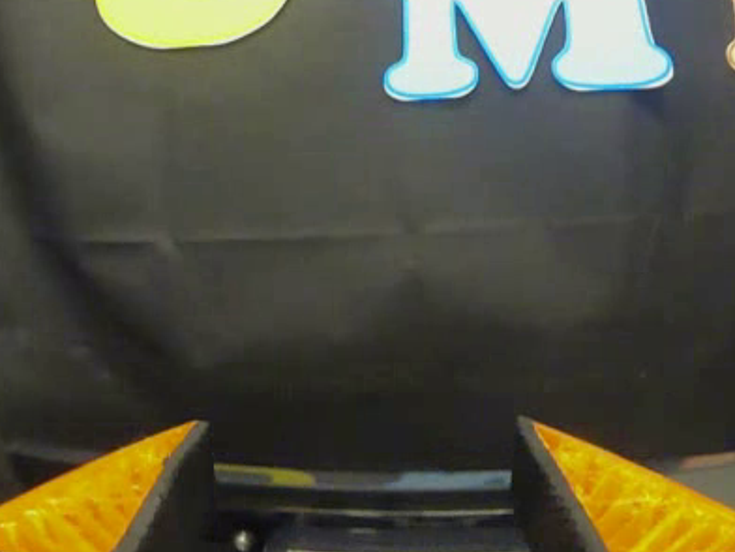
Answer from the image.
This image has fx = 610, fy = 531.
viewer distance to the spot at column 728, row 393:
30 in.
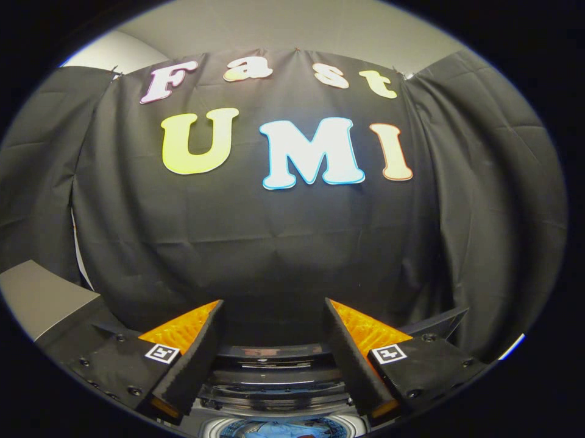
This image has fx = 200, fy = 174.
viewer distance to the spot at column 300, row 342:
25 in.
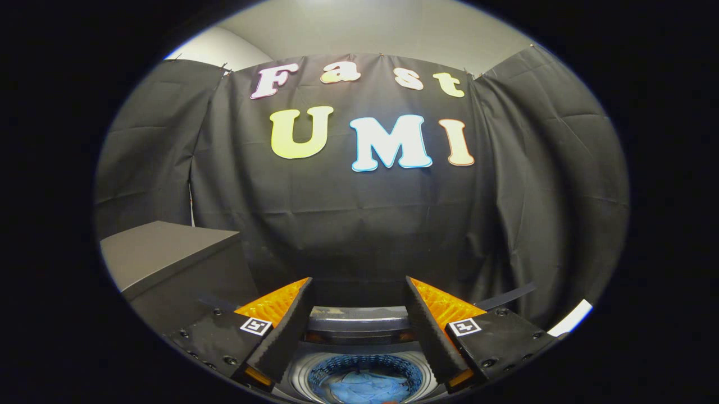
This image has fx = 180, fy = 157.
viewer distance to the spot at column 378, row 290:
30 in.
